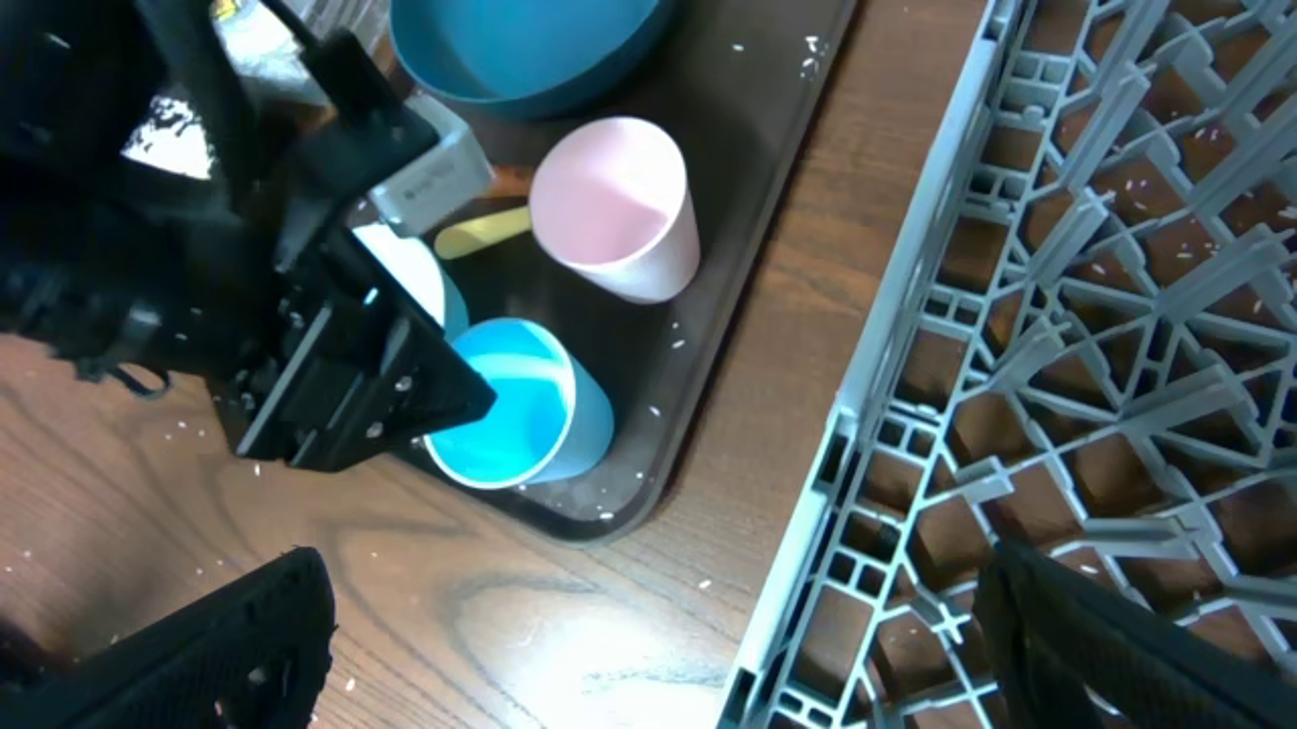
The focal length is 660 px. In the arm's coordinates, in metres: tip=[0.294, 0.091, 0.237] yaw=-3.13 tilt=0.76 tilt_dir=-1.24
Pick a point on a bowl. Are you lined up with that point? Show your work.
Bowl: pixel (519, 57)
Where the gripper would land, going straight down: (765, 575)
Offset right in the picture ≈ -0.159 m
Offset up in the picture ≈ 0.330 m
Picture right, in the arm's axes = (cos(yaw), sin(yaw)) = (cos(-3.13), sin(-3.13)) = (-1.000, -0.012)
Picture up, in the arm's axes = (-sin(yaw), cos(yaw)) = (0.012, -1.000)
Move = offset right × picture right + offset up × picture up = -0.159 × (-1.000, -0.012) + 0.330 × (0.012, -1.000) = (0.163, -0.328) m
Target = tip + move = (0.294, 0.091) + (0.163, -0.328) = (0.457, -0.237) m
Distance to move = √(0.163² + (-0.328)²) = 0.366 m
Lined up (within 0.02 m)? 0.366 ≥ 0.02, so no
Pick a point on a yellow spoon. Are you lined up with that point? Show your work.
Yellow spoon: pixel (471, 235)
Where the gripper would land, going straight down: (765, 575)
Offset right in the picture ≈ -0.185 m
Offset up in the picture ≈ 0.200 m
Picture right, in the arm's axes = (cos(yaw), sin(yaw)) = (cos(-3.13), sin(-3.13)) = (-1.000, -0.012)
Picture up, in the arm's axes = (-sin(yaw), cos(yaw)) = (0.012, -1.000)
Move = offset right × picture right + offset up × picture up = -0.185 × (-1.000, -0.012) + 0.200 × (0.012, -1.000) = (0.187, -0.198) m
Target = tip + move = (0.294, 0.091) + (0.187, -0.198) = (0.481, -0.107) m
Distance to move = √(0.187² + (-0.198)²) = 0.272 m
Lined up (within 0.02 m)? 0.272 ≥ 0.02, so no
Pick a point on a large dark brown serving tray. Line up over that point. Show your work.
Large dark brown serving tray: pixel (726, 84)
Where the gripper would land, going straight down: (765, 575)
Offset right in the picture ≈ -0.021 m
Offset up in the picture ≈ 0.280 m
Picture right, in the arm's axes = (cos(yaw), sin(yaw)) = (cos(-3.13), sin(-3.13)) = (-1.000, -0.012)
Picture up, in the arm's axes = (-sin(yaw), cos(yaw)) = (0.012, -1.000)
Move = offset right × picture right + offset up × picture up = -0.021 × (-1.000, -0.012) + 0.280 × (0.012, -1.000) = (0.024, -0.280) m
Target = tip + move = (0.294, 0.091) + (0.024, -0.280) = (0.318, -0.189) m
Distance to move = √(0.024² + (-0.280)²) = 0.281 m
Lined up before moving (within 0.02 m)? 0.281 ≥ 0.02, so no
